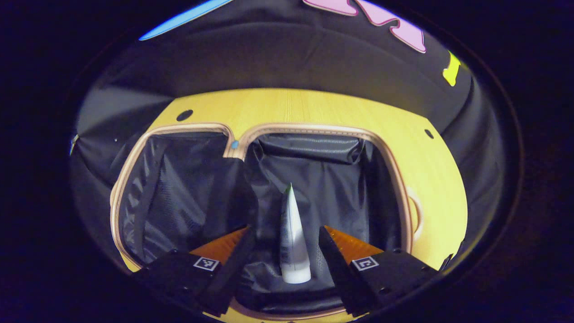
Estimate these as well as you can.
From the lens, the wooden table located at [314, 105] is about 34.7 cm away.
As the crow flies, the suitcase located at [406, 198] to point [212, 97] is 51.9 cm.
The nearer to the camera, of the suitcase located at [406, 198] and point [315, 187], is the suitcase located at [406, 198].
Measured from the camera, point [187, 148] is 20.2 cm away.
In this image, the depth of point [194, 126] is roughly 21.2 cm.
Measured from the camera, point [270, 240] is 16.9 cm away.
Of point [212, 97] and point [218, 224], the one nearer the lens is point [218, 224].
Taking depth into account, point [187, 148] and the wooden table located at [314, 105] are 31.1 cm apart.
